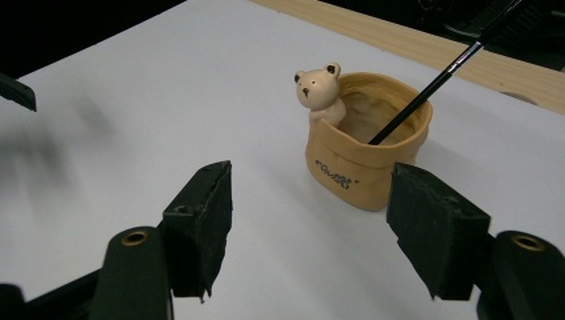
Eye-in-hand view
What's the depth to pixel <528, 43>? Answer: About 49.7 inches
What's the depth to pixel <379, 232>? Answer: About 8.3 inches
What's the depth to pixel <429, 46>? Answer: About 14.9 inches
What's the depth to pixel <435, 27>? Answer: About 55.7 inches
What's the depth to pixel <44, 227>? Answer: About 10.4 inches
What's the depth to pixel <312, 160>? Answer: About 8.9 inches
